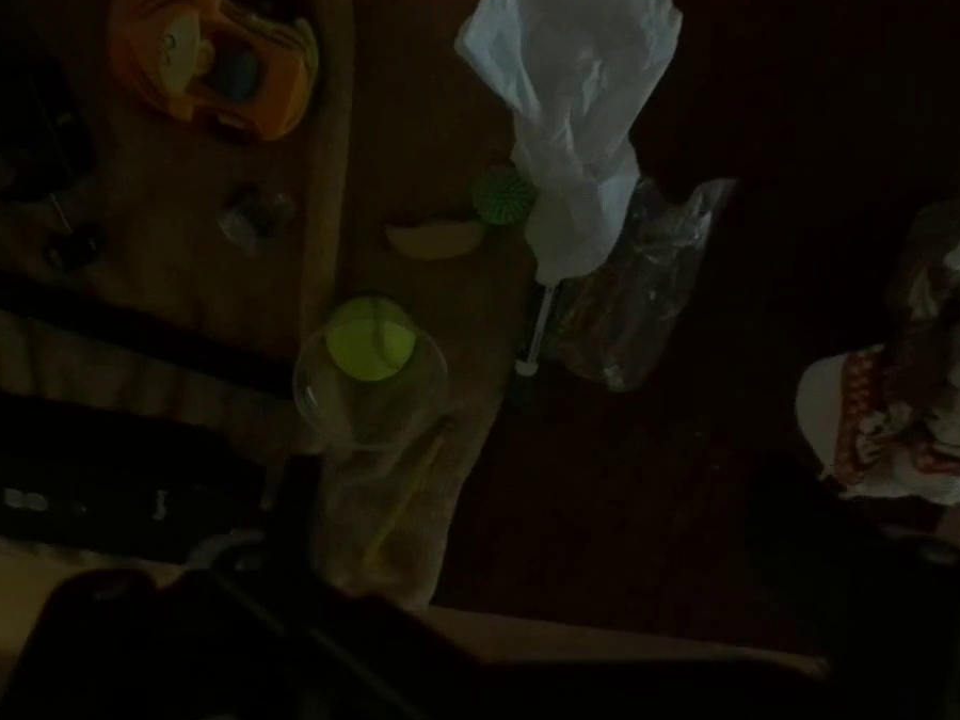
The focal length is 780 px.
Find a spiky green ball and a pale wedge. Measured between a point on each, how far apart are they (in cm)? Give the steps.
Spiky green ball: pixel (504, 194), depth ≈ 49.9 cm
Pale wedge: pixel (437, 240), depth ≈ 52.8 cm
Difference across the image ≈ 4.7 cm
Depth difference = 52.8 − 49.9 = 2.9 cm
Total distance = √(difference across the image² + depth difference²) = √(4.7² + 2.9²) = 5.5 cm
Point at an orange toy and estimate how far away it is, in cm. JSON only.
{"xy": [217, 69], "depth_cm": 43.9}
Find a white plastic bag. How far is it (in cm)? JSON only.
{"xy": [573, 127], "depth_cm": 46.2}
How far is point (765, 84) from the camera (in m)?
0.493
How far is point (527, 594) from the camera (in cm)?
72.6
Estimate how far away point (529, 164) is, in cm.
48.0
